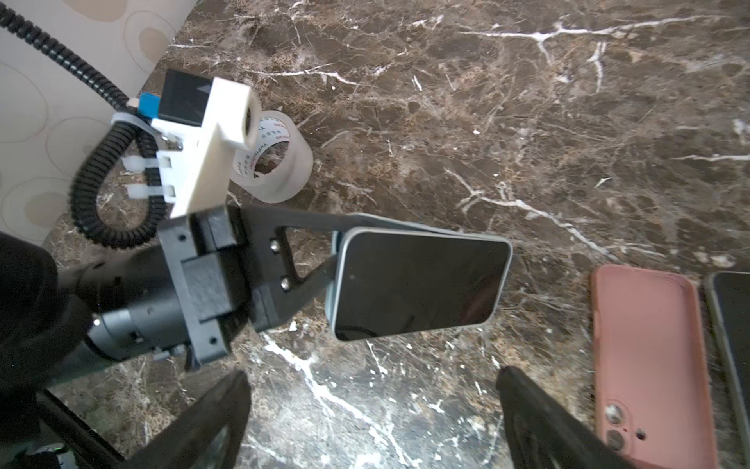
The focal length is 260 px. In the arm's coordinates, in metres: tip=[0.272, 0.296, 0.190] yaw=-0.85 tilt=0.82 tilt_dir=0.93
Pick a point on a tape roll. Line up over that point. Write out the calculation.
Tape roll: pixel (277, 186)
Spot straight below the gripper: (412, 350)
Error right in the picture ≈ -0.150 m
Error up in the picture ≈ 0.167 m
Picture right, in the arm's axes = (cos(yaw), sin(yaw)) = (cos(-0.85), sin(-0.85)) = (0.660, -0.751)
Picture up, in the arm's axes = (-sin(yaw), cos(yaw)) = (0.751, 0.660)
Move = error right · picture right + error up · picture up = -0.150 · (0.660, -0.751) + 0.167 · (0.751, 0.660) = (0.026, 0.223) m
Target = tip + move = (0.272, 0.296) + (0.026, 0.223) = (0.298, 0.519) m
Length of the move = √(0.026² + 0.223²) = 0.225 m
Lined up before the move (within 0.02 m)? 0.225 ≥ 0.02, so no
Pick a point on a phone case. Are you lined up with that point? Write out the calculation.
Phone case: pixel (654, 412)
Spot straight below the gripper: (412, 350)
Error right in the picture ≈ 0.192 m
Error up in the picture ≈ -0.039 m
Picture right, in the arm's axes = (cos(yaw), sin(yaw)) = (cos(-0.85), sin(-0.85)) = (0.660, -0.751)
Picture up, in the arm's axes = (-sin(yaw), cos(yaw)) = (0.751, 0.660)
Move = error right · picture right + error up · picture up = 0.192 · (0.660, -0.751) + (-0.039) · (0.751, 0.660) = (0.097, -0.170) m
Target = tip + move = (0.272, 0.296) + (0.097, -0.170) = (0.369, 0.126) m
Length of the move = √(0.097² + (-0.170)²) = 0.196 m
Lined up (within 0.02 m)? 0.196 ≥ 0.02, so no
